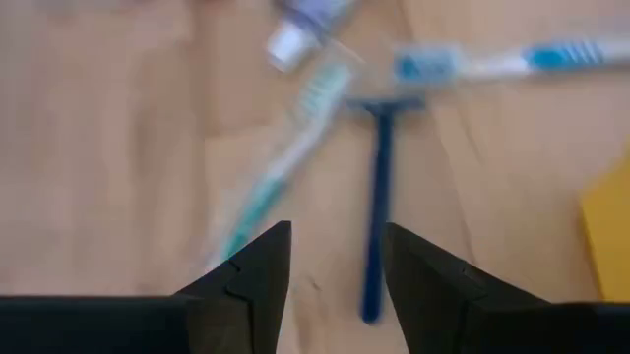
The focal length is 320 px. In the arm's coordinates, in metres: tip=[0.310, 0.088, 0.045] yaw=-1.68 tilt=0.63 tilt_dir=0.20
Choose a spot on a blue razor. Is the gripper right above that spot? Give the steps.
Blue razor: pixel (379, 201)
Spot straight below the gripper: (357, 241)
Gap right in the image ~ 0.012 m
Gap up in the image ~ 0.020 m
Image right, in the arm's axes = (cos(yaw), sin(yaw)) = (cos(-1.68), sin(-1.68)) = (-0.109, -0.994)
Image up, in the arm's axes = (-sin(yaw), cos(yaw)) = (0.994, -0.109)
Move = gap right * image right + gap up * image up = 0.012 * (-0.109, -0.994) + 0.020 * (0.994, -0.109) = (0.019, -0.014) m
Target = tip + move = (0.310, 0.088) + (0.019, -0.014) = (0.329, 0.074) m
Length of the move = sqrt(0.019**2 + (-0.014)**2) = 0.024 m
Lined up (within 0.02 m)? 0.024 >= 0.02, so no
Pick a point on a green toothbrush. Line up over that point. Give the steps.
Green toothbrush: pixel (283, 161)
Spot straight below the gripper: (357, 241)
Gap right in the image ~ -0.040 m
Gap up in the image ~ 0.045 m
Image right, in the arm's axes = (cos(yaw), sin(yaw)) = (cos(-1.68), sin(-1.68)) = (-0.109, -0.994)
Image up, in the arm's axes = (-sin(yaw), cos(yaw)) = (0.994, -0.109)
Move = gap right * image right + gap up * image up = -0.040 * (-0.109, -0.994) + 0.045 * (0.994, -0.109) = (0.049, 0.035) m
Target = tip + move = (0.310, 0.088) + (0.049, 0.035) = (0.359, 0.123) m
Length of the move = sqrt(0.049**2 + 0.035**2) = 0.060 m
Lined up before moving (within 0.02 m)? 0.060 >= 0.02, so no
